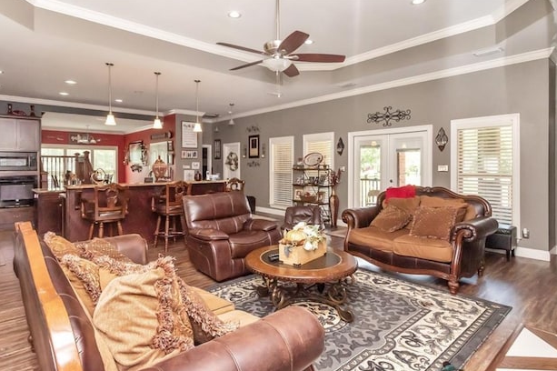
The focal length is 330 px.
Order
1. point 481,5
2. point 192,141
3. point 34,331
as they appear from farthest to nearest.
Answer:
point 192,141
point 481,5
point 34,331

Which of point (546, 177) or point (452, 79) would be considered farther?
point (452, 79)

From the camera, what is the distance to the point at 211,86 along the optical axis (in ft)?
20.8

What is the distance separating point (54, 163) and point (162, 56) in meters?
9.40

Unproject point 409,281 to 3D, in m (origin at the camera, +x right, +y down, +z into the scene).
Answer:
(1.47, 1.08, 3.68)

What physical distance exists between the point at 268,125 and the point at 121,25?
194 inches

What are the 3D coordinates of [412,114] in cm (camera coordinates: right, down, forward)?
(242, -129, 595)

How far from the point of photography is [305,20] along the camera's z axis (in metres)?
4.15

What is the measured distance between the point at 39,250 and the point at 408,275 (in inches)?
146

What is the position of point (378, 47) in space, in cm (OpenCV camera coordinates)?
(154, -213, 510)

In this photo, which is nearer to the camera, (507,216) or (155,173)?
(507,216)

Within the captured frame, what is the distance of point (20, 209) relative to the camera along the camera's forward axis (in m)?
6.86

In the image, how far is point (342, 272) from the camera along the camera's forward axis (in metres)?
2.66

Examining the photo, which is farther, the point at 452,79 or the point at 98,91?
the point at 98,91

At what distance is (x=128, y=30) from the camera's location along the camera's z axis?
426cm

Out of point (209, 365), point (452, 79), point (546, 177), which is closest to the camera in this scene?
point (209, 365)

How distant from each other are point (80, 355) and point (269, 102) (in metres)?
7.57

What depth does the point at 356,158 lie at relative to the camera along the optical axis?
6.89 meters

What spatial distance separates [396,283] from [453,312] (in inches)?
29.6

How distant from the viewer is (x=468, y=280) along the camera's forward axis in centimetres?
377

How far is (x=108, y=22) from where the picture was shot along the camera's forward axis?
4090 mm

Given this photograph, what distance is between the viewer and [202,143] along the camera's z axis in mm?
9916

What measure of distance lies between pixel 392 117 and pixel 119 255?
17.9 ft
